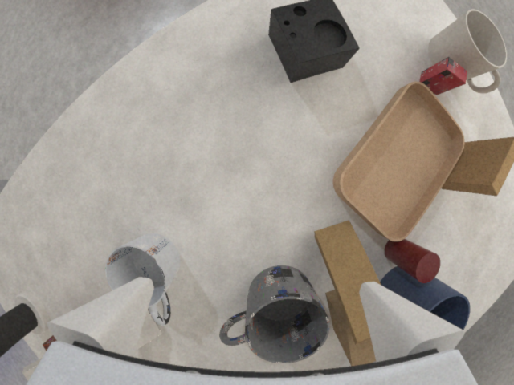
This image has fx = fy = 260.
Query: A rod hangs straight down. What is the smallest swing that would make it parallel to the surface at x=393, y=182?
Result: about 90 degrees
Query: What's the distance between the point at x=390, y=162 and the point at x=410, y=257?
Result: about 129 mm
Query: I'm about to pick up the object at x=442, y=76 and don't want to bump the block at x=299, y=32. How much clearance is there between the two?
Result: about 125 mm
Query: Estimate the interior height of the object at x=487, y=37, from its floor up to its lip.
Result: about 91 mm
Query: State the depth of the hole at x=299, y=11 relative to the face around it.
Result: about 9 mm
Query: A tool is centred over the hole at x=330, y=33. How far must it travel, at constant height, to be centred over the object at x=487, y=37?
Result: about 237 mm
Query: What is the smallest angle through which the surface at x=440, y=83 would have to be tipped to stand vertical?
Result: about 0 degrees
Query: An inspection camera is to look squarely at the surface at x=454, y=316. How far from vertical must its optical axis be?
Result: about 90 degrees
